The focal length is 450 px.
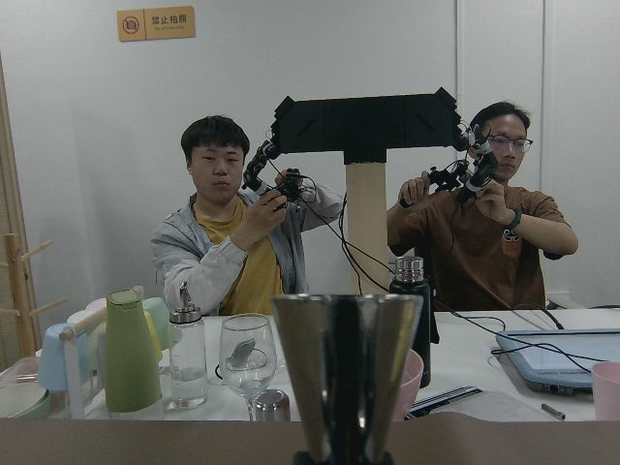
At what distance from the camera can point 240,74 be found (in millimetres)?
2308

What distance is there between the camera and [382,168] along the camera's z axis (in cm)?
105.9

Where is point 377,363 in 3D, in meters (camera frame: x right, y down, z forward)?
(0.018, 0.034, 0.119)

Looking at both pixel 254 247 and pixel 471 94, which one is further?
pixel 471 94

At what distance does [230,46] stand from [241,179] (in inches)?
48.45

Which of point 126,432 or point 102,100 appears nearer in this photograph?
point 126,432

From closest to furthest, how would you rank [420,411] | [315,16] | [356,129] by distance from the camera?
1. [420,411]
2. [356,129]
3. [315,16]

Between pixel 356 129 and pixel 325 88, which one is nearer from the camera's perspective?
pixel 356 129

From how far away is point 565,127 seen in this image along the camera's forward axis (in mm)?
2268

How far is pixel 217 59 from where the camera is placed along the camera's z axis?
2.303 metres

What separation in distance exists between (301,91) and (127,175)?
40.37 inches

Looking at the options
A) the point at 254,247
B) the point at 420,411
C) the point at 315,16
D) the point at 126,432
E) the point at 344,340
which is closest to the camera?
the point at 344,340

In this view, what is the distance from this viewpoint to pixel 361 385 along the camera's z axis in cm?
11.8

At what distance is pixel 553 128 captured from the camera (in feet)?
7.453

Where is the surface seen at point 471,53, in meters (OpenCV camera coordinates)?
(0.799, -0.902, 2.239)

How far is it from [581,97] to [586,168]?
0.354 m

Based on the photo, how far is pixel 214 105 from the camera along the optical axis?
7.661ft

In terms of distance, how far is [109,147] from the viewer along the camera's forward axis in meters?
2.386

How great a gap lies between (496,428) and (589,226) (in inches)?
88.82

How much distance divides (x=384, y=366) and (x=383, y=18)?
2.416m

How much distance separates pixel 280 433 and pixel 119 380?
0.753ft

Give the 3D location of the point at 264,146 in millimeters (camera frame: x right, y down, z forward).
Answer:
(-118, -229, 1172)

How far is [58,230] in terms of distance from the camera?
2.452 m
